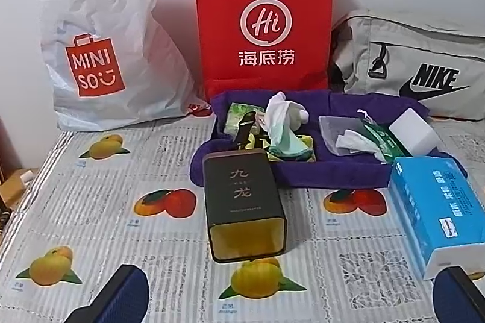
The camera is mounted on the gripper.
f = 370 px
Operator: Choose right or left: which way should the purple cloth at x=346, y=170 move to be centred horizontally in this photo?
A. left
B. right
Robot: A. left
Operator: Is the tin at x=243, y=206 too wide to grasp if the fingers open to 20 cm?
A. No
B. Yes
Robot: A. No
Operator: If the robot picked up the purple cloth at x=346, y=170, would it need to carry it left or right to reach the tin at x=243, y=206?
A. left
B. right
Robot: A. left
